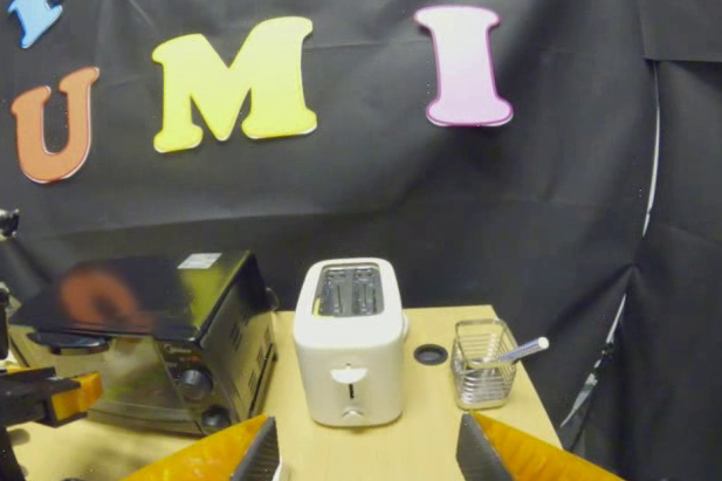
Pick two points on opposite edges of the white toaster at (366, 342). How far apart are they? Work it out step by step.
True size ≈ 11.3 cm
Endpoints: (294, 342), (405, 342)
Apparent size = 405 − 294 = 111 px
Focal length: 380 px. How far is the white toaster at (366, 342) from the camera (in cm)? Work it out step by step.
Depth = focal length × true size ÷ apparent size = 380 × 11.3 ÷ 111 = 38.7 cm
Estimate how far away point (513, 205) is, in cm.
69.3
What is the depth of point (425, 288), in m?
0.780
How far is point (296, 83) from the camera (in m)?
0.625
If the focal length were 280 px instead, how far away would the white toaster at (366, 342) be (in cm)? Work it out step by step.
Depth = focal length × true size ÷ apparent size = 280 × 11.3 ÷ 111 = 28.5 cm
